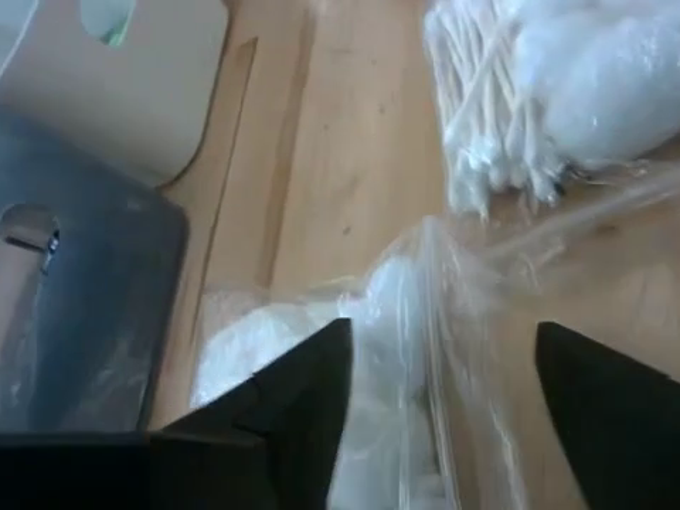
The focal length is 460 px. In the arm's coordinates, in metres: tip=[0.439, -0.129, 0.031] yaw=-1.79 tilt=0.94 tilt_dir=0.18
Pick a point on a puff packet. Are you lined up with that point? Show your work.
Puff packet: pixel (407, 333)
Going straight down, the gripper lands at: (469, 355)
Gap right in the picture ≈ -0.014 m
Gap up in the picture ≈ 0.006 m
Picture right, in the arm's axes = (cos(yaw), sin(yaw)) = (cos(-1.79), sin(-1.79)) = (-0.217, -0.976)
Picture up, in the arm's axes = (-sin(yaw), cos(yaw)) = (0.976, -0.217)
Move = gap right × picture right + gap up × picture up = -0.014 × (-0.217, -0.976) + 0.006 × (0.976, -0.217) = (0.009, 0.012) m
Goal = tip + move = (0.439, -0.129) + (0.009, 0.012) = (0.448, -0.117) m
Length of the move = √(0.009² + 0.012²) = 0.015 m
Lined up (within 0.02 m)? 0.015 < 0.02, so yes
